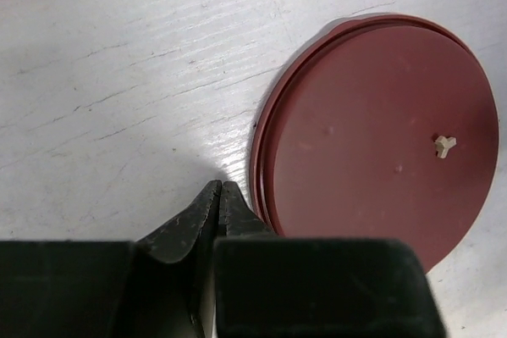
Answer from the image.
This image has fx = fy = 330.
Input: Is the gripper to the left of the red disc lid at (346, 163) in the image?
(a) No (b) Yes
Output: b
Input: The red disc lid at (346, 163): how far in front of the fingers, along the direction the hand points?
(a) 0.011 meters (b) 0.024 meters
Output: a
